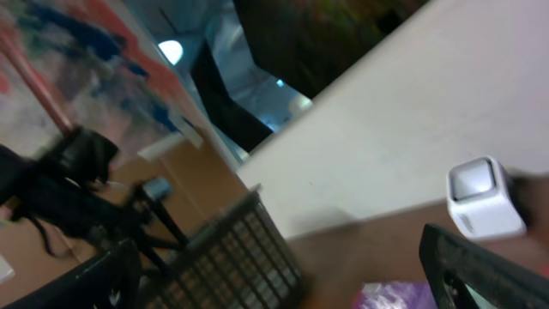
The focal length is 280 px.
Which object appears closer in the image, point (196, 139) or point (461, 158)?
point (461, 158)

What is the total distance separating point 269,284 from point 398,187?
39.2 centimetres

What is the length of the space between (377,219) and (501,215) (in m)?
0.361

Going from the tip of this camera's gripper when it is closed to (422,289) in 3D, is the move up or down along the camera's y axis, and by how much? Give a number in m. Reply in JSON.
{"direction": "down", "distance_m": 0.145}

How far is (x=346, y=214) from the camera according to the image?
86.3 cm

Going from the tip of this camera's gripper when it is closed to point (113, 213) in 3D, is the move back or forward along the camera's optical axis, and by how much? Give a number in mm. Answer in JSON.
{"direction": "forward", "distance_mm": 259}

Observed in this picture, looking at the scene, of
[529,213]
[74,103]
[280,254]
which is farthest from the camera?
[74,103]

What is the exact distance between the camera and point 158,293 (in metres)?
0.481

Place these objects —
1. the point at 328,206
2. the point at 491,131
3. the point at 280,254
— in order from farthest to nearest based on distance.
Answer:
1. the point at 328,206
2. the point at 280,254
3. the point at 491,131

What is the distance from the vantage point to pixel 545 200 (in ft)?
1.439

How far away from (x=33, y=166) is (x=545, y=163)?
2.604 feet

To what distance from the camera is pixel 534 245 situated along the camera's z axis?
38.3 centimetres

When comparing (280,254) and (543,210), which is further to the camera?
(280,254)

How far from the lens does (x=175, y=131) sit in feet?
3.705

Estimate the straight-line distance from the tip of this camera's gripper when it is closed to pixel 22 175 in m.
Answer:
0.383

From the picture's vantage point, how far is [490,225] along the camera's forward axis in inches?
16.97

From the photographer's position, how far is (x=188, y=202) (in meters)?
1.063

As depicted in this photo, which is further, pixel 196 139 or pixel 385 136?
pixel 196 139

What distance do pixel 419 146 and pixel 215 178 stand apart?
78.0 centimetres

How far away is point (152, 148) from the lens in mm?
1064

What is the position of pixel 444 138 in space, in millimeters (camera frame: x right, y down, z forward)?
(360, -31, 575)

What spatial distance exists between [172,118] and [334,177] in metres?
0.708

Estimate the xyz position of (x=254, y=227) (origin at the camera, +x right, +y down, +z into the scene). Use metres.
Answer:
(-0.040, 0.169, 0.639)

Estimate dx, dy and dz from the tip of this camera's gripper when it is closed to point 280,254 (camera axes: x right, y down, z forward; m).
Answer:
(0.021, 0.203, 0.558)

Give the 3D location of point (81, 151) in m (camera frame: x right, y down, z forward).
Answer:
(-0.255, -0.002, 0.370)

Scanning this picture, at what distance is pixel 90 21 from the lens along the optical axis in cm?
109.4

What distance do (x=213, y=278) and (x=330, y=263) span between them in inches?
12.38
